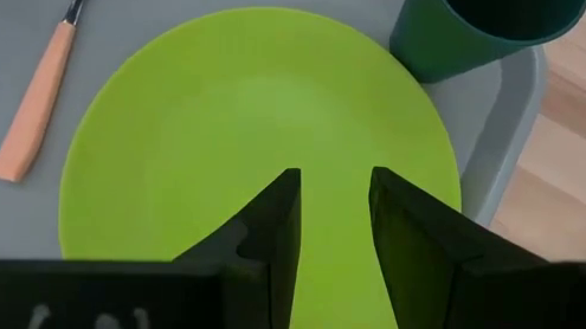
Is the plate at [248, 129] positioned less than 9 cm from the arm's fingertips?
no

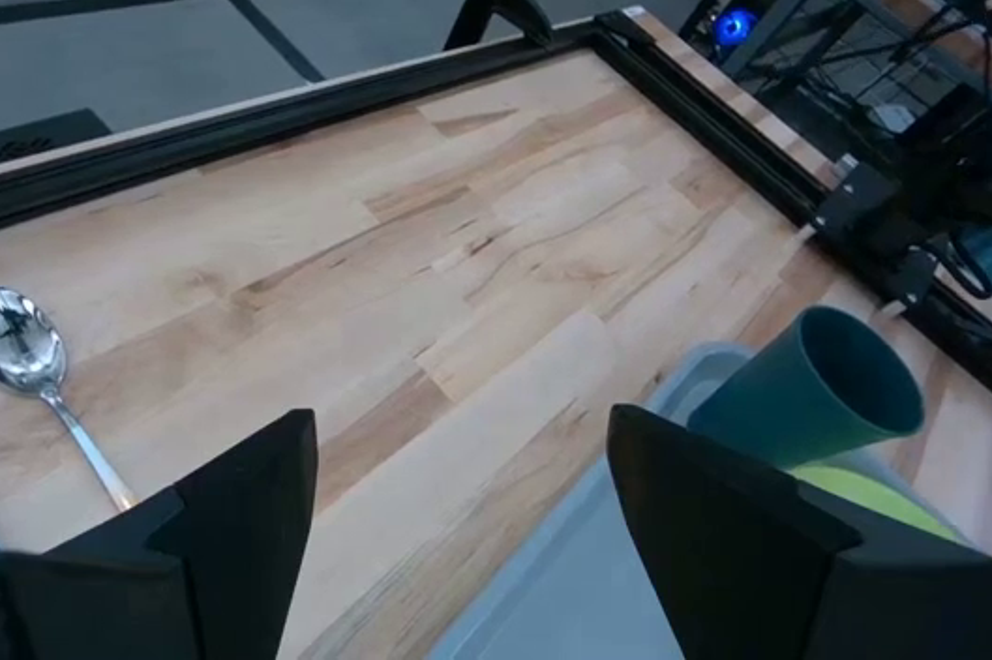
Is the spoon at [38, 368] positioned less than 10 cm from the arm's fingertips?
no

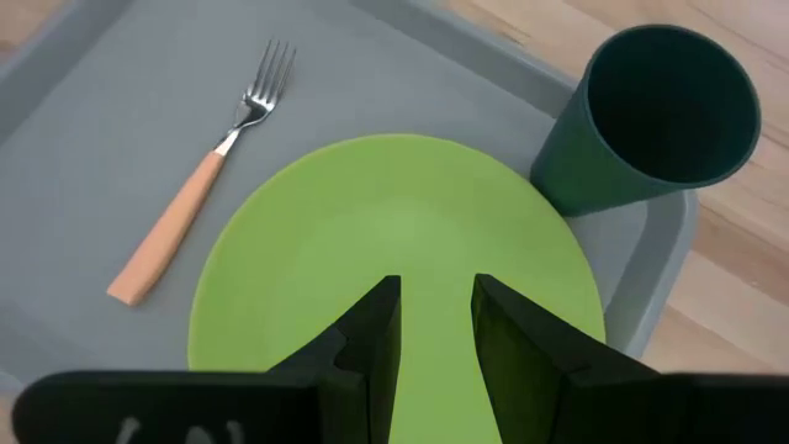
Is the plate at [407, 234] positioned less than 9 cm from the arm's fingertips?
no

